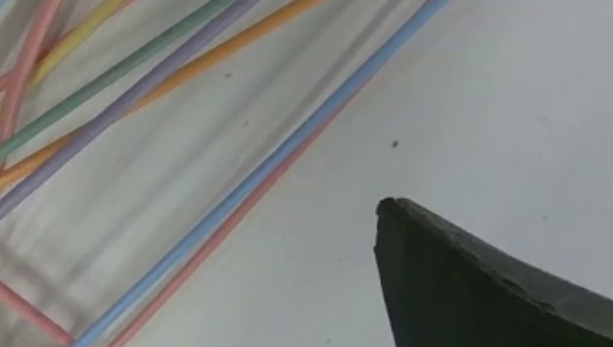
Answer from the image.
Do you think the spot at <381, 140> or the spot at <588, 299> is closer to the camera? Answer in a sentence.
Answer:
Looking at the spot at <381, 140> and the spot at <588, 299>, what sits nearer the lens is the spot at <588, 299>.
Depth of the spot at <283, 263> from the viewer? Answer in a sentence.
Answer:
Seen from the camera, the spot at <283, 263> lies at a depth of 32.9cm.
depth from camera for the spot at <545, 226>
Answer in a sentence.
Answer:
The z-distance from the camera to the spot at <545, 226> is 36.8cm.
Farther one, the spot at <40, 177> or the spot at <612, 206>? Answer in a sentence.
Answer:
Given the spot at <40, 177> and the spot at <612, 206>, the farther one from the lens is the spot at <612, 206>.
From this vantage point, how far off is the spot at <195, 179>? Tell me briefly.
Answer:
The spot at <195, 179> lies at roughly 30.2cm from the camera.
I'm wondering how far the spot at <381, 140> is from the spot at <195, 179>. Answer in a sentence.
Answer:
distance from the spot at <195, 179> to the spot at <381, 140> is roughly 7.8cm
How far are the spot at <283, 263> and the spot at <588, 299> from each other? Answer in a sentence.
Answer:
The 3D distance between the spot at <283, 263> and the spot at <588, 299> comes to 23.1cm.
